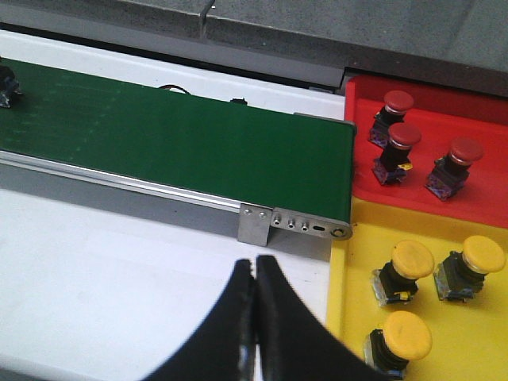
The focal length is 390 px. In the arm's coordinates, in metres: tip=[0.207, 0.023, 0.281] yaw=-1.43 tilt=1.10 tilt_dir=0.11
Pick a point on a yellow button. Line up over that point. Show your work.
Yellow button: pixel (406, 333)
Where the gripper would land: below the image
Offset right in the image: about 0.126 m
Offset up in the image: about 0.066 m
Image right, in the arm's axes = (cos(yaw), sin(yaw)) = (cos(-1.43), sin(-1.43)) = (0.140, -0.990)
Image up, in the arm's axes = (-sin(yaw), cos(yaw)) = (0.990, 0.140)
Move = offset right * image right + offset up * image up = 0.126 * (0.140, -0.990) + 0.066 * (0.990, 0.140) = (0.083, -0.116) m
New position = tip + move = (0.207, 0.023) + (0.083, -0.116) = (0.290, -0.093) m
Length of the move = sqrt(0.083^2 + (-0.116)^2) = 0.143 m
Lined up already (within 0.02 m)? 0.143 >= 0.02, so no
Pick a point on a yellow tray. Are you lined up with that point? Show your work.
Yellow tray: pixel (470, 331)
Where the gripper would land: below the image
Offset right in the image: about 0.226 m
Offset up in the image: about 0.099 m
Image right, in the arm's axes = (cos(yaw), sin(yaw)) = (cos(-1.43), sin(-1.43)) = (0.140, -0.990)
Image up, in the arm's axes = (-sin(yaw), cos(yaw)) = (0.990, 0.140)
Move = offset right * image right + offset up * image up = 0.226 * (0.140, -0.990) + 0.099 * (0.990, 0.140) = (0.130, -0.210) m
New position = tip + move = (0.207, 0.023) + (0.130, -0.210) = (0.337, -0.187) m
Length of the move = sqrt(0.130^2 + (-0.210)^2) = 0.247 m
Lined up (within 0.02 m)? 0.247 >= 0.02, so no
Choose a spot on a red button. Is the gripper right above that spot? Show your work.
Red button: pixel (405, 134)
Where the gripper would land: below the image
Offset right in the image: about 0.185 m
Offset up in the image: about 0.296 m
Image right, in the arm's axes = (cos(yaw), sin(yaw)) = (cos(-1.43), sin(-1.43)) = (0.140, -0.990)
Image up, in the arm's axes = (-sin(yaw), cos(yaw)) = (0.990, 0.140)
Move = offset right * image right + offset up * image up = 0.185 * (0.140, -0.990) + 0.296 * (0.990, 0.140) = (0.319, -0.142) m
New position = tip + move = (0.207, 0.023) + (0.319, -0.142) = (0.526, -0.119) m
Length of the move = sqrt(0.319^2 + (-0.142)^2) = 0.349 m
Lined up (within 0.02 m)? 0.349 >= 0.02, so no
